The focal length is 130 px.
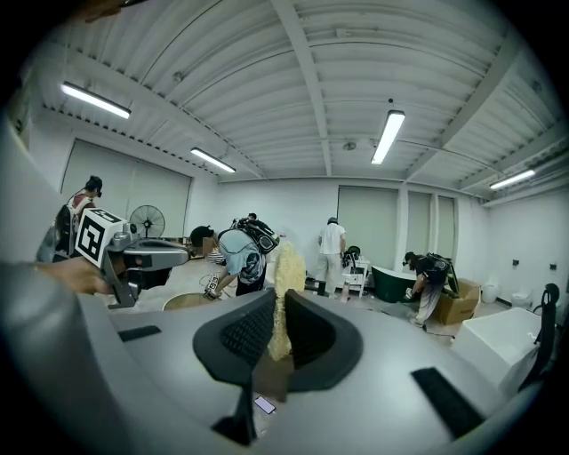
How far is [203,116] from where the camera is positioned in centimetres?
154.8

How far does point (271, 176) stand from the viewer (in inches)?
145.03

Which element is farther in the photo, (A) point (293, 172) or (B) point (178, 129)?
(A) point (293, 172)

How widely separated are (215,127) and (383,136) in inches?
101.17

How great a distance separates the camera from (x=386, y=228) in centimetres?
288.6

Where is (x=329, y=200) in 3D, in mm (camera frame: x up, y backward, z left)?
(596, -3322, -1071)

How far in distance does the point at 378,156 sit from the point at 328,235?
158.7cm

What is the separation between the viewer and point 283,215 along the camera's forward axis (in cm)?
364.5

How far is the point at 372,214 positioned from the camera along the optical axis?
3.024 metres

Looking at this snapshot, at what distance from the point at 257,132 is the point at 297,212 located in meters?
2.133

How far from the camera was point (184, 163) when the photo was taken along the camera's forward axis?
10.182 feet

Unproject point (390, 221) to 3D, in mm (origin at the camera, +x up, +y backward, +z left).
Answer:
(45, -2858, -2572)

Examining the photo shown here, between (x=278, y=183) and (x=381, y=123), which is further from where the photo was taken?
(x=278, y=183)

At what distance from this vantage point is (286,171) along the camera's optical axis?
352.7 cm

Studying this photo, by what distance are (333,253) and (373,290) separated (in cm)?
162.5

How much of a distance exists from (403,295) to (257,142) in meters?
4.193

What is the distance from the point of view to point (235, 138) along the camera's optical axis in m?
2.183

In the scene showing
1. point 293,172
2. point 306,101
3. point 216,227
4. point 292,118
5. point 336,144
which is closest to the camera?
point 306,101

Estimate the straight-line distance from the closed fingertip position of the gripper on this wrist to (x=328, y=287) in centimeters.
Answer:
278.6

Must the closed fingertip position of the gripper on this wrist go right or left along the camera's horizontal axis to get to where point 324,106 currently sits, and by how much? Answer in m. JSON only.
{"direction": "right", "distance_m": 0.488}

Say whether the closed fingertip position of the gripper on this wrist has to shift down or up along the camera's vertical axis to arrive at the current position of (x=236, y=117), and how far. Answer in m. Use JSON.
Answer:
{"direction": "up", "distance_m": 1.672}

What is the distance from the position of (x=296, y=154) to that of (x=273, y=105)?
4.335 feet

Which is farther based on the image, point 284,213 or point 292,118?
point 284,213

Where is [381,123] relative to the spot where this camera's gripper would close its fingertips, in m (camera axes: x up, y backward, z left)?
(1.479, -1.298, -1.352)

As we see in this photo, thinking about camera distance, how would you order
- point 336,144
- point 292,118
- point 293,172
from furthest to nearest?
1. point 293,172
2. point 336,144
3. point 292,118

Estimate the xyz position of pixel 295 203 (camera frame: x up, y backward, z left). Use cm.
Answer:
(55.5, -357.8, -21.4)

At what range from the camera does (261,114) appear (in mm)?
1596
